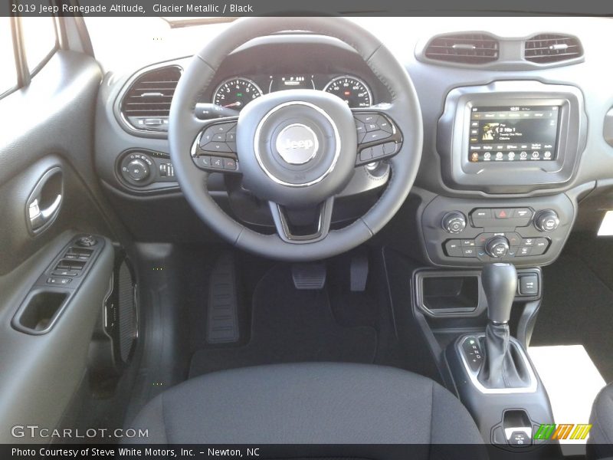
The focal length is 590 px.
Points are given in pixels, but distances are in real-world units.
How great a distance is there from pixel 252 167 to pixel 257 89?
39 cm

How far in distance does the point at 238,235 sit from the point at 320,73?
1.84 ft

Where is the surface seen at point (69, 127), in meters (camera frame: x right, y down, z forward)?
(-0.58, -0.25, 1.45)

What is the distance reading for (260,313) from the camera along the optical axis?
218cm

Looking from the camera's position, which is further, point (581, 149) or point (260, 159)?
point (581, 149)

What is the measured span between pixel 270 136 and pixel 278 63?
1.36ft

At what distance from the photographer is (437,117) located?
1481 millimetres

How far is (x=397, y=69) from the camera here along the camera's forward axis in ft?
3.98

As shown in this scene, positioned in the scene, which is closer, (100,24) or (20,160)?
(20,160)

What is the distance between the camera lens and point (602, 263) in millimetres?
2186

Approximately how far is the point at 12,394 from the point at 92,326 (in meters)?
0.35

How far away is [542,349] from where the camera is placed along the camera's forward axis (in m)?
1.86

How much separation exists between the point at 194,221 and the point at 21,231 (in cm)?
62

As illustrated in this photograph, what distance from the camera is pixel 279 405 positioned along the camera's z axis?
112 cm

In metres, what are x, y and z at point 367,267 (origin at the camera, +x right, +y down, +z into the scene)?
(0.22, 0.14, 2.11)

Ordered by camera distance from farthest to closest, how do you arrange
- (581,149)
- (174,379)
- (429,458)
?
1. (174,379)
2. (581,149)
3. (429,458)

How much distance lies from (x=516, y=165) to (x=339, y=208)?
0.46m

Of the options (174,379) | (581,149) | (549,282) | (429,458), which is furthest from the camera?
(549,282)

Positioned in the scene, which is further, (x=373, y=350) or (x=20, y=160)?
(x=373, y=350)

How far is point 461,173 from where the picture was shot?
150 cm

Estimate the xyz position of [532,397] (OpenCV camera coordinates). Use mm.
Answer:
(538, 398, 1403)

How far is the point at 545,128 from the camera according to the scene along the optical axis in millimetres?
1479

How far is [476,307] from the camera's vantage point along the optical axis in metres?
1.74
